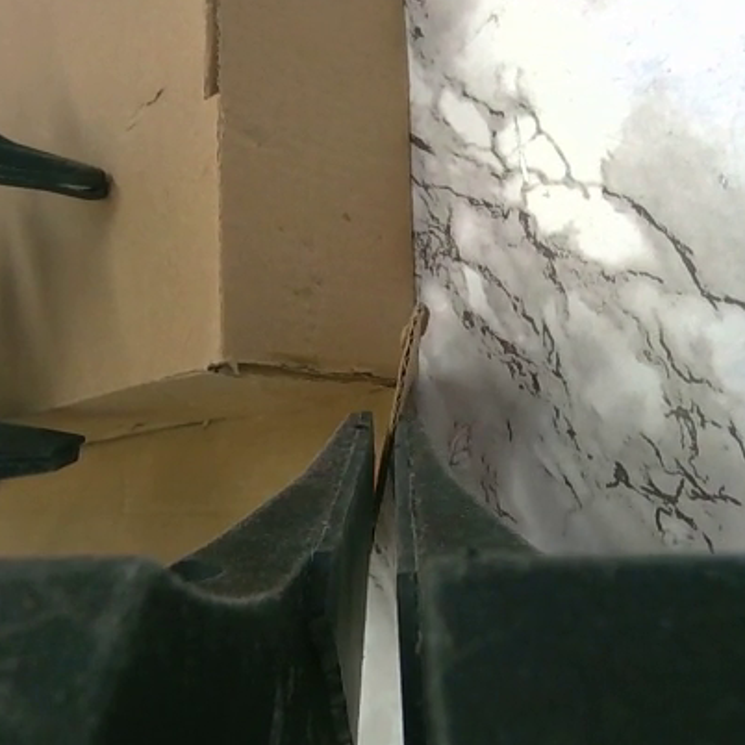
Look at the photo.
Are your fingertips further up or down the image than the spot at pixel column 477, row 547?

In the image, the fingertips appear further up.

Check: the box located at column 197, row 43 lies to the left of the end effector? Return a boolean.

True

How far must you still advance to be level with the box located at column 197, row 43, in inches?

It's 3.0 inches.

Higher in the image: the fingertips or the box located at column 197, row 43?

The box located at column 197, row 43 is higher in the image.

